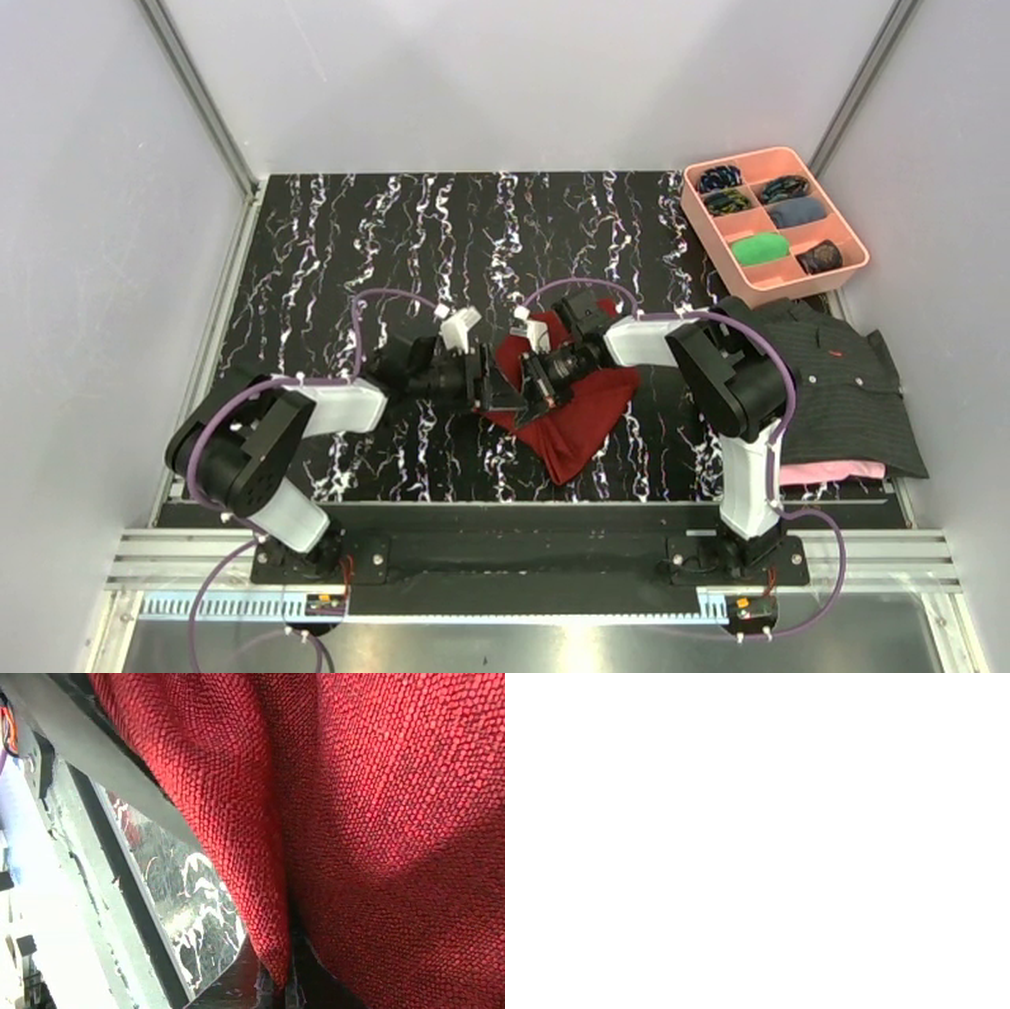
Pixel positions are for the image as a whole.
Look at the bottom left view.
Relative to the end effector, the napkin at pixel (421, 748) falls on the right.
Seen from the camera, the napkin at pixel (421, 748) lies at a depth of 0.09 m.
